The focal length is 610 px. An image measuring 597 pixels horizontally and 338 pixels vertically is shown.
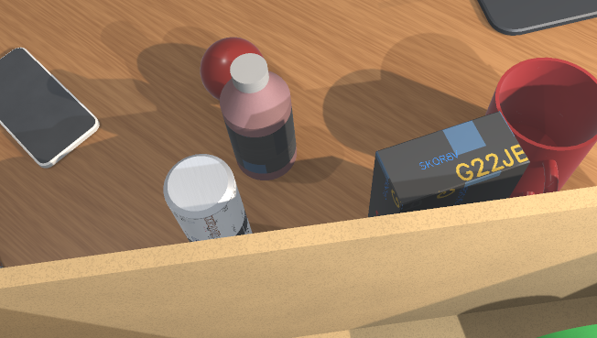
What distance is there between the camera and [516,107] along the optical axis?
581mm

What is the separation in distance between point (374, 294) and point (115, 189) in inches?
11.60

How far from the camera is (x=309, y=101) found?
63.7 centimetres

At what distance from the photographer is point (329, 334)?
524 millimetres

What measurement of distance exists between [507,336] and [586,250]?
141mm

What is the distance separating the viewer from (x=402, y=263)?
380mm

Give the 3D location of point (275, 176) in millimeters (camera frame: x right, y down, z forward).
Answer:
(-23, 7, 593)

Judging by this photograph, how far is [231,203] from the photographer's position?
0.45 meters

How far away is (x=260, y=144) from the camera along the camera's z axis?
53.4cm

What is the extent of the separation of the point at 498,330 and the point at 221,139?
31.3 cm

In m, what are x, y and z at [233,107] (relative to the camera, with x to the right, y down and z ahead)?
(-0.053, -0.051, 0.507)

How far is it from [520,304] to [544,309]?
22 mm

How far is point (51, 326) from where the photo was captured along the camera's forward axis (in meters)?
0.41

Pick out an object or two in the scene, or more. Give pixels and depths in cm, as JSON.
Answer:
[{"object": "phone", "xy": [34, 106], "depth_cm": 64.2}, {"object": "bottle", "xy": [259, 118], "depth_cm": 50.6}, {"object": "mug", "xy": [551, 118], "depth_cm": 57.8}, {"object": "can", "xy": [205, 199], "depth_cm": 44.3}]

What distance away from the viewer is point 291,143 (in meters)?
0.57
